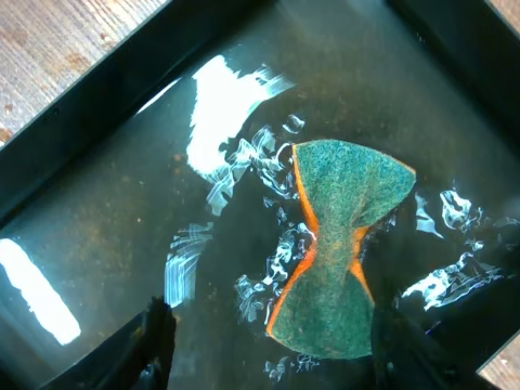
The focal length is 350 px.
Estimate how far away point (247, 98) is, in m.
0.175
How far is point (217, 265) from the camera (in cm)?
17.1
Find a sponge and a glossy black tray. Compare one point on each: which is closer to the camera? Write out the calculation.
Sponge: pixel (354, 183), depth ≈ 14.3 cm
Glossy black tray: pixel (425, 86), depth ≈ 17.5 cm
Compare the depths: 14.3 < 17.5
Closer to the camera: sponge
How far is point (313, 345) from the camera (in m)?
0.145
